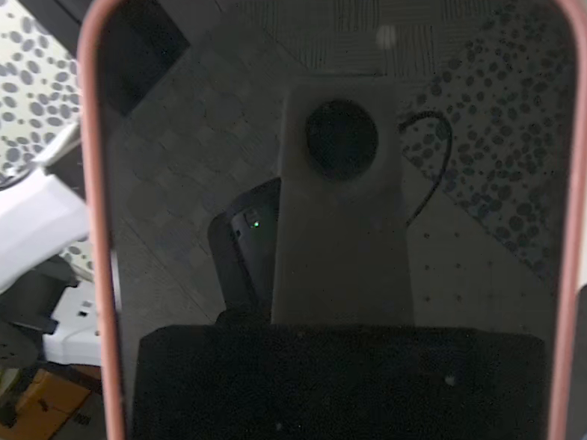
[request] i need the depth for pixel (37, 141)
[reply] 70.3 centimeters.
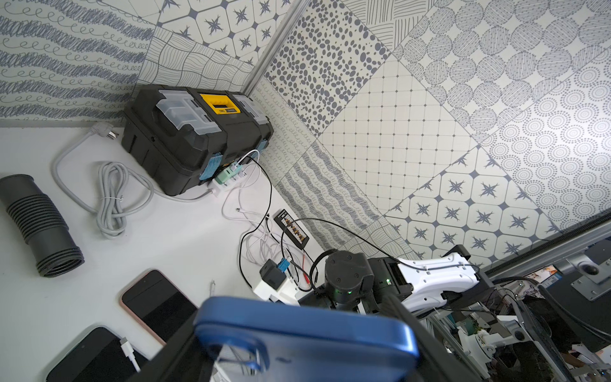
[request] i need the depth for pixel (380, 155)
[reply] 73.4 centimeters.
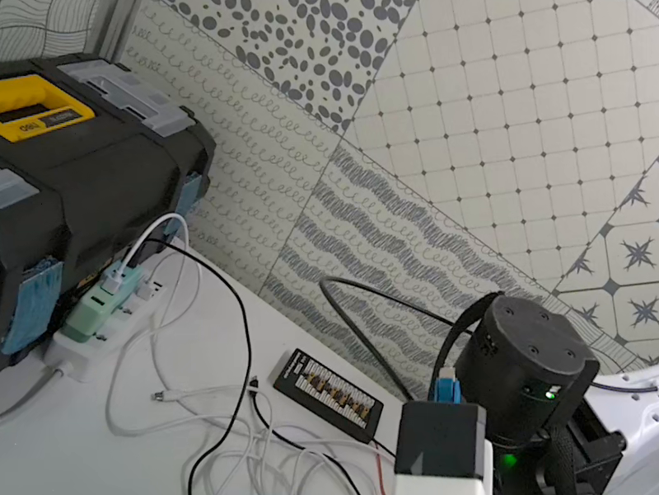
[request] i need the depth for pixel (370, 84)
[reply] 75.4 centimeters.
